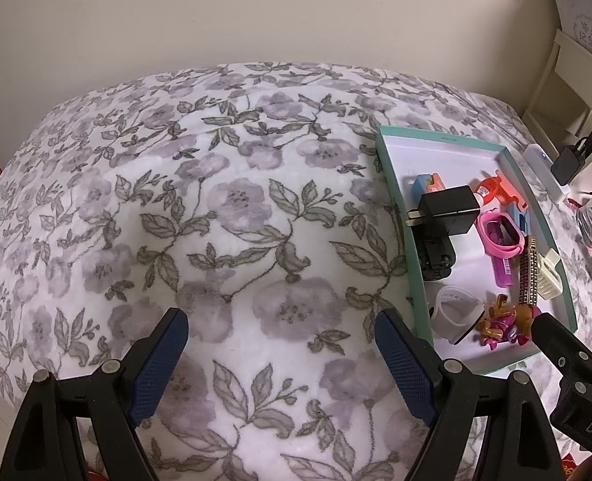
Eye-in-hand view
Pixel (267, 26) sits deeper in the scene than pixel (233, 351), by 20.7 centimetres.
Pixel (254, 209) sits deeper in the scene than pixel (479, 309), by 9.1 centimetres.
Pixel (364, 19) sits deeper in the scene than pixel (259, 329), by 16.9 centimetres.
